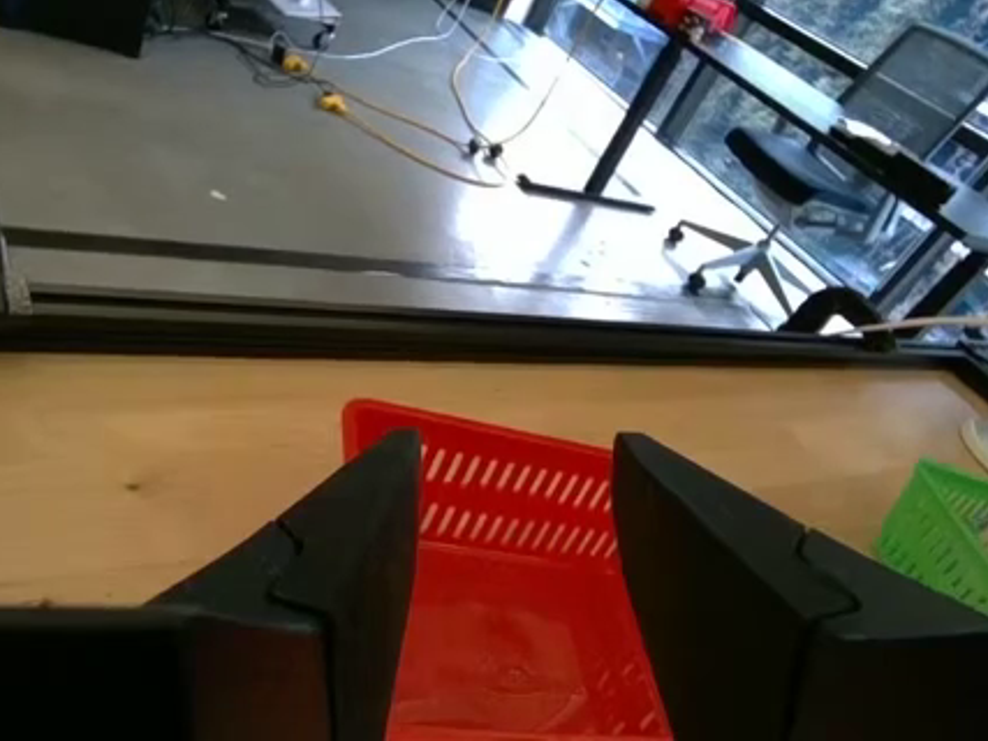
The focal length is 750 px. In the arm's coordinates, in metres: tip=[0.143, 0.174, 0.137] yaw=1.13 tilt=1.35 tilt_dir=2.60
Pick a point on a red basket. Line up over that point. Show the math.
Red basket: pixel (521, 647)
Going straight down, the gripper lands: below the picture
Error right in the picture ≈ 0.089 m
Error up in the picture ≈ 0.083 m
Picture right, in the arm's axes = (cos(yaw), sin(yaw)) = (cos(1.13), sin(1.13)) = (0.427, 0.904)
Picture up, in the arm's axes = (-sin(yaw), cos(yaw)) = (-0.904, 0.427)
Move = error right × picture right + error up × picture up = 0.089 × (0.427, 0.904) + 0.083 × (-0.904, 0.427) = (-0.037, 0.116) m
Target = tip + move = (0.143, 0.174) + (-0.037, 0.116) = (0.106, 0.290) m
Distance to move = √((-0.037)² + 0.116²) = 0.122 m
Lined up before the move (within 0.02 m)? 0.122 ≥ 0.02, so no
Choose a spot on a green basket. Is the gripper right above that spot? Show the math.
Green basket: pixel (928, 545)
Going straight down, the gripper lands: below the picture
Error right in the picture ≈ 0.309 m
Error up in the picture ≈ 0.173 m
Picture right, in the arm's axes = (cos(yaw), sin(yaw)) = (cos(1.13), sin(1.13)) = (0.427, 0.904)
Picture up, in the arm's axes = (-sin(yaw), cos(yaw)) = (-0.904, 0.427)
Move = error right × picture right + error up × picture up = 0.309 × (0.427, 0.904) + 0.173 × (-0.904, 0.427) = (-0.024, 0.353) m
Target = tip + move = (0.143, 0.174) + (-0.024, 0.353) = (0.119, 0.527) m
Distance to move = √((-0.024)² + 0.353²) = 0.354 m
Lined up (within 0.02 m)? 0.354 ≥ 0.02, so no
